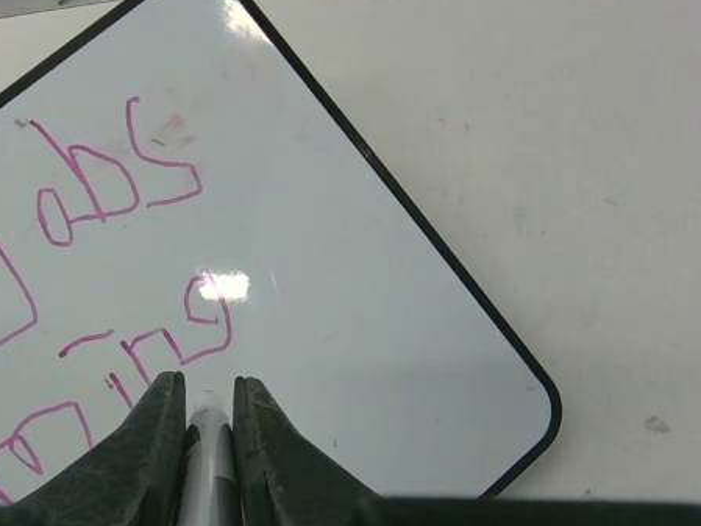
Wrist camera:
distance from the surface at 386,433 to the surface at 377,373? around 2.9 centimeters
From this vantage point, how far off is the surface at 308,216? around 32.8 centimeters
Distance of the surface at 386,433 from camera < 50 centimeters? yep
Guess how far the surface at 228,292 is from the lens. around 31.3 centimeters
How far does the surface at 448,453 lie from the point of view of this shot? around 34.0 centimeters
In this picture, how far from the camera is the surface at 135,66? around 30.8 centimeters
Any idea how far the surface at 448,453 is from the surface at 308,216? around 13.4 centimeters
